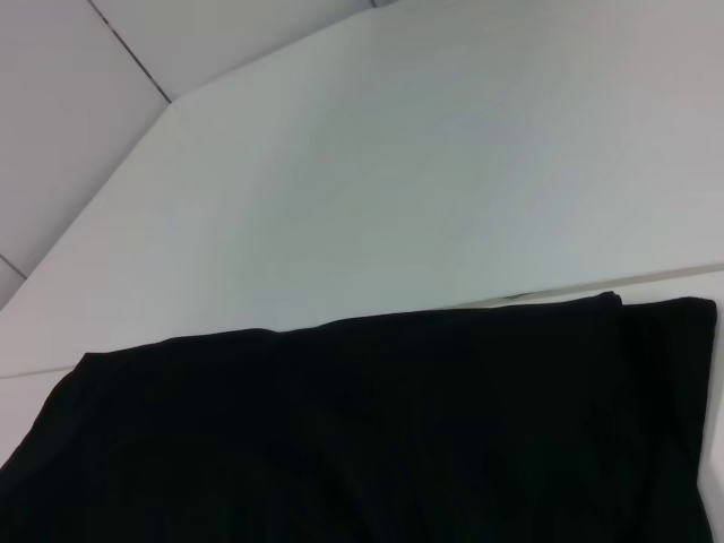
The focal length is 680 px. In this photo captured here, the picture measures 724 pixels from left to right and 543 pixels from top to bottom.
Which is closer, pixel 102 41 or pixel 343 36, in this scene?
pixel 343 36

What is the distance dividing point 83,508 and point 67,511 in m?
0.015

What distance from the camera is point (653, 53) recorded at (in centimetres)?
50.7

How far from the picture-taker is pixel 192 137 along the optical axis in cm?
96.3

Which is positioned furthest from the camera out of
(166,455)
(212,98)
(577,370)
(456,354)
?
(212,98)

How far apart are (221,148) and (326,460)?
0.569 metres

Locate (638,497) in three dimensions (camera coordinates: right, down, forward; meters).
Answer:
(0.108, 0.089, 0.277)

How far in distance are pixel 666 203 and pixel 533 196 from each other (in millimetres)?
91

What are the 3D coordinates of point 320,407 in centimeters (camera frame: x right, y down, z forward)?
(-2.9, 8.1, 41.6)

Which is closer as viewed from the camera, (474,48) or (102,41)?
(474,48)

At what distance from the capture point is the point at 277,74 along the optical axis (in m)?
0.957

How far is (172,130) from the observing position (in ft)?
3.403

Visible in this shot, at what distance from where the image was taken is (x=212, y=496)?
1.363ft

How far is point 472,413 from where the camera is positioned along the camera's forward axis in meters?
0.350

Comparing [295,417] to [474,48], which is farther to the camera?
[474,48]

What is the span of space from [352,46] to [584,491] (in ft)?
2.308

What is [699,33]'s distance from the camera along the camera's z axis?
0.494 m

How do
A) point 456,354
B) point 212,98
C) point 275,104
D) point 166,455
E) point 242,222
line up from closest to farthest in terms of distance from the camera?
point 456,354 → point 166,455 → point 242,222 → point 275,104 → point 212,98

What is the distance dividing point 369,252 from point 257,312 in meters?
0.102

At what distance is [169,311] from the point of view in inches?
24.47

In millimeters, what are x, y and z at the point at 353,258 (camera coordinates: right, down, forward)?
(-12, -12, 522)

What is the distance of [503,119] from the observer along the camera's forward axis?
55.1cm

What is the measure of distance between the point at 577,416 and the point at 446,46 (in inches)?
19.74
